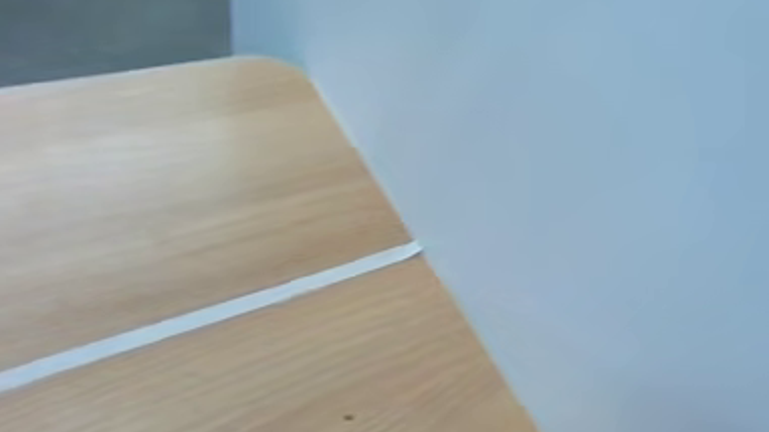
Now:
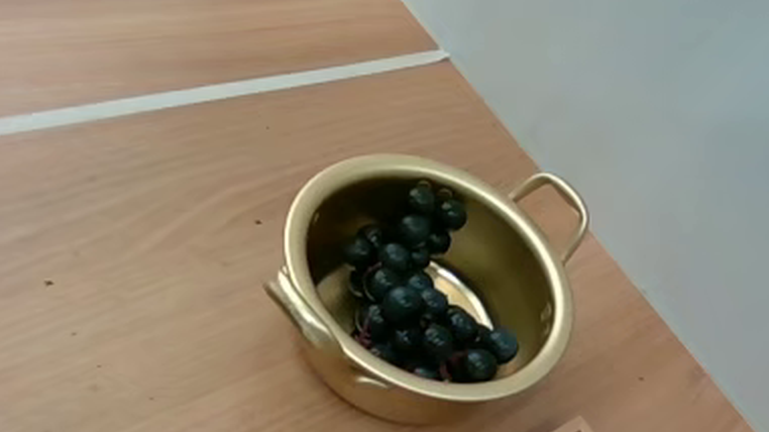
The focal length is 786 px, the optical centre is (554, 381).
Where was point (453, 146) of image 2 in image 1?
[407, 369]
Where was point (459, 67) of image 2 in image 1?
[430, 263]
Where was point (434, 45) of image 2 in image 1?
[408, 237]
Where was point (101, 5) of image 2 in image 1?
[38, 244]
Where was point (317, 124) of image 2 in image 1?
[253, 361]
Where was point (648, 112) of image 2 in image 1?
[604, 365]
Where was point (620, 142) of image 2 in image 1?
[580, 385]
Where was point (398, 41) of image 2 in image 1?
[366, 238]
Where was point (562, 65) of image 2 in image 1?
[522, 292]
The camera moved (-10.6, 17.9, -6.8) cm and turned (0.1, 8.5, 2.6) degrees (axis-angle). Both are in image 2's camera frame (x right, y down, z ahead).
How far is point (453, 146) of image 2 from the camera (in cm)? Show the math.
Same point in image 1: (407, 369)
Lens distortion: small
With the camera's turn undone = (407, 369) rotated by (-0.1, -8.5, -2.6) degrees = (282, 380)
Shift in y = 380 − 146 = 234 px
Pixels from centre = 380 − 381 = -1 px
Depth = (focal length × move down − pixels from centre × move ahead) ÷ shift = (786 × 17.9 − (-1) × (-6.8)) ÷ 234 = (14069.4 − 6.8) ÷ 234 = 14062.6 ÷ 234 = 60.1 cm
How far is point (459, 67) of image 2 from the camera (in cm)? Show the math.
Same point in image 1: (430, 263)
Lens distortion: small
With the camera's turn undone = (430, 263) rotated by (-0.1, -8.5, -2.6) degrees = (301, 269)
Shift in y = 269 − 67 = 202 px
Pixels from centre = 269 − 381 = -112 px
Depth = (focal length × move down − pixels from centre × move ahead) ÷ shift = (786 × 17.9 − (-112) × (-6.8)) ÷ 202 = (14069.4 − 761.6) ÷ 202 = 13307.8 ÷ 202 = 65.9 cm
